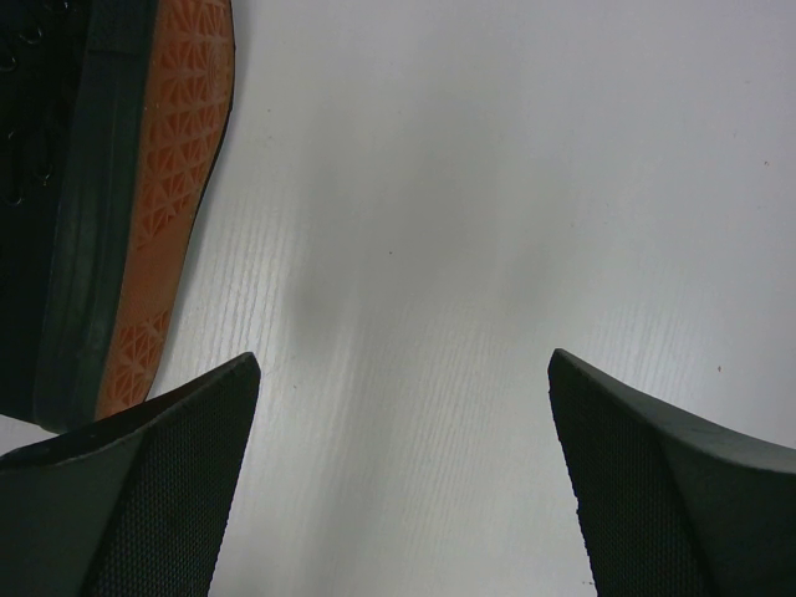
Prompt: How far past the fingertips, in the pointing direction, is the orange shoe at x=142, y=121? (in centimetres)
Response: 8.5cm.

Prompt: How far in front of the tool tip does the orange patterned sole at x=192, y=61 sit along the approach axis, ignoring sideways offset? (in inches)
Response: 4.9in.

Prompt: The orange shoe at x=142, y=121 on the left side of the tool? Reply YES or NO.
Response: YES.

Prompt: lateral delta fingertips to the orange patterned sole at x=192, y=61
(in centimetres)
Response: 8.7cm to the left.

